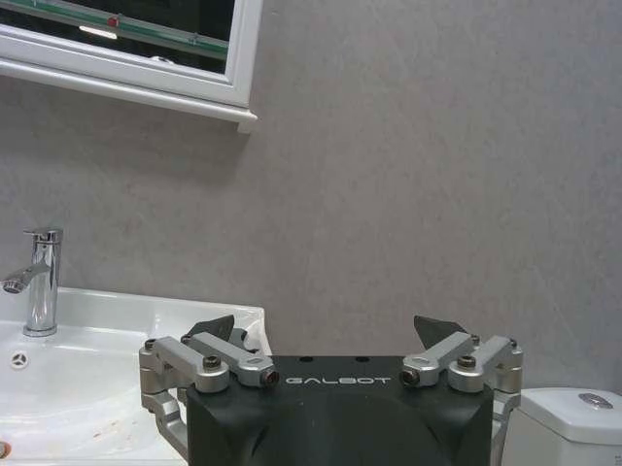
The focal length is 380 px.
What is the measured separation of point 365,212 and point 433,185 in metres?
0.186

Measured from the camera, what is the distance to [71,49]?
24.15 inches

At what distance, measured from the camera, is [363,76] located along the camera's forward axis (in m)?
0.851

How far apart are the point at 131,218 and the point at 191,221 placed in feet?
0.386

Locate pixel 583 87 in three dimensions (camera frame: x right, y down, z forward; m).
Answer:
(0.739, -0.394, 0.986)

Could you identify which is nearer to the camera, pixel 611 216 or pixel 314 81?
pixel 314 81

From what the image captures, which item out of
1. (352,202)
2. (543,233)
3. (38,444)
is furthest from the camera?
(543,233)

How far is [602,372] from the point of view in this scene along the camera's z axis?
3.465 ft

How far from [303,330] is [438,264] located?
1.205 feet

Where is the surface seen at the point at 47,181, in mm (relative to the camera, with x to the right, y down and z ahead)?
(-495, -107, 724)

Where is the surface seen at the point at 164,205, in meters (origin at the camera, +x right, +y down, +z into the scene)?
(-0.286, -0.064, 0.775)

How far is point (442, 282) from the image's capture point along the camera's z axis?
0.932 m

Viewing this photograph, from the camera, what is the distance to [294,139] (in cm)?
82.4

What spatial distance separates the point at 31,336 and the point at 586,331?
1.321 metres

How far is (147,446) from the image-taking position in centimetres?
54.1

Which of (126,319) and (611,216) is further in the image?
(611,216)

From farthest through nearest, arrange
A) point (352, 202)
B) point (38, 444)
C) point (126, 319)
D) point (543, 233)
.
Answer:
point (543, 233), point (352, 202), point (126, 319), point (38, 444)

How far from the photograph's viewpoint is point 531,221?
3.202ft

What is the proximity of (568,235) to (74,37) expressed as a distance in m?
1.209

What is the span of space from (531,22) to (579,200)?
1.568 feet

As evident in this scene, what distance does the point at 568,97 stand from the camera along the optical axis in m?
0.977

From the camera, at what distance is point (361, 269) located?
883mm

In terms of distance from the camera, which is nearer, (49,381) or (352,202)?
(49,381)
